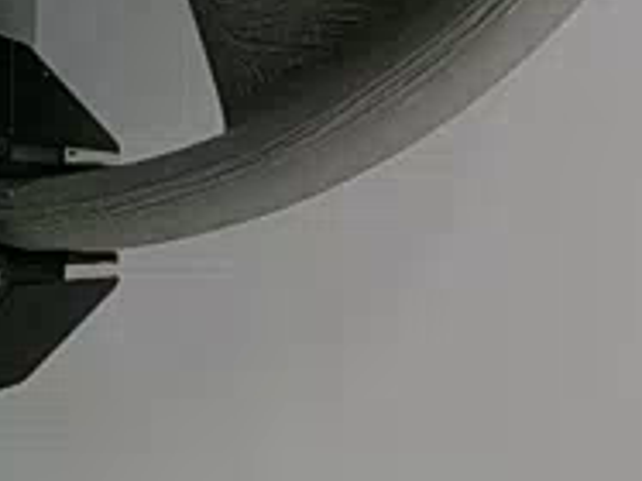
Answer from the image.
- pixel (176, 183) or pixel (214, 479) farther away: pixel (214, 479)
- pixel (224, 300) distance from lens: 10 in
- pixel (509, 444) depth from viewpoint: 9 in
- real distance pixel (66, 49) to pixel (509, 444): 8 in
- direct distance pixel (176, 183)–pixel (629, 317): 6 in
